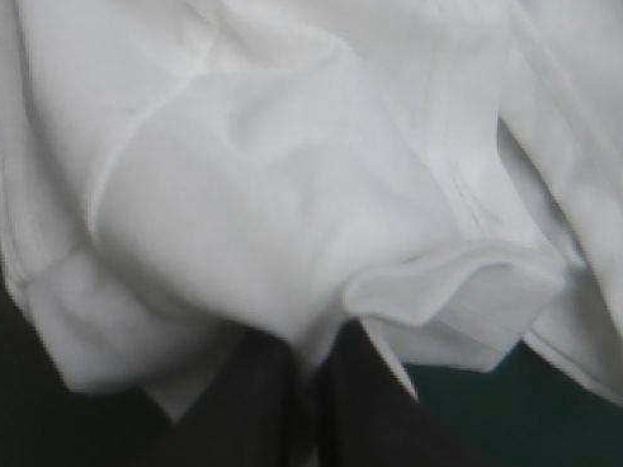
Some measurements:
The spot at pixel (388,427) or the spot at pixel (574,100): which one is farther away from the camera?
(1) the spot at pixel (388,427)
(2) the spot at pixel (574,100)
(2)
The spot at pixel (329,307) or the spot at pixel (561,164): which one is farther away from the camera?
(1) the spot at pixel (329,307)
(2) the spot at pixel (561,164)
(2)
How far from the camera would you say the spot at pixel (9,395) is?
(1) 19.0 centimetres
(2) 39.2 centimetres
(3) 9.2 centimetres
(1)
How much distance separates the camera from the spot at pixel (555,42)?
(1) 18.2 centimetres
(2) 8.8 centimetres
(3) 4.2 centimetres
(1)
How far are the spot at pixel (522,97) and the spot at pixel (555,42) from each other? Use centimeters.
1.8 centimetres.
From the camera, how far is the spot at pixel (522,97)?
(1) 10.8 centimetres
(2) 18.8 centimetres
(3) 6.3 centimetres
(2)
